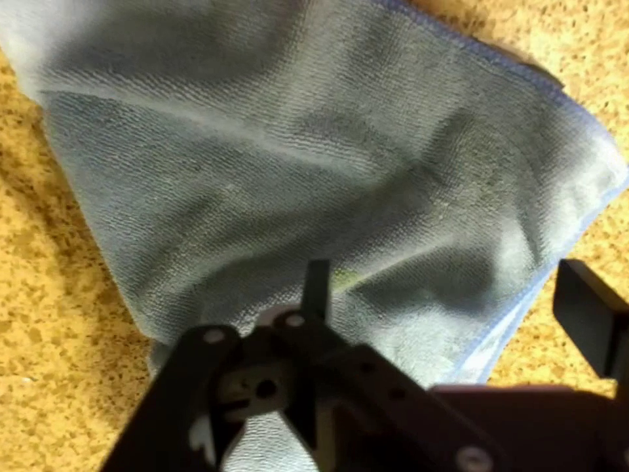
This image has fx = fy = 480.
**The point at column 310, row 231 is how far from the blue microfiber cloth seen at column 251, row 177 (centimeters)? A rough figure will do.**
4 centimeters

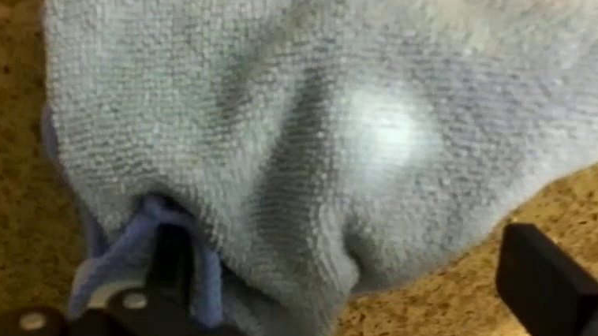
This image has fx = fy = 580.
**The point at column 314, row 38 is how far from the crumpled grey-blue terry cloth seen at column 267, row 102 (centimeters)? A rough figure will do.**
2 centimeters

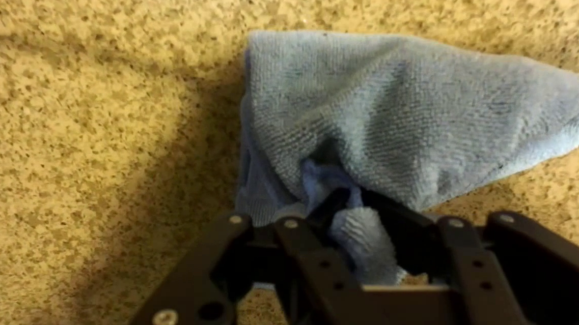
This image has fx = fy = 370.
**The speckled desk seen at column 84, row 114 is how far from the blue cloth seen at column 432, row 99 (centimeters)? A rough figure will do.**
19 centimeters

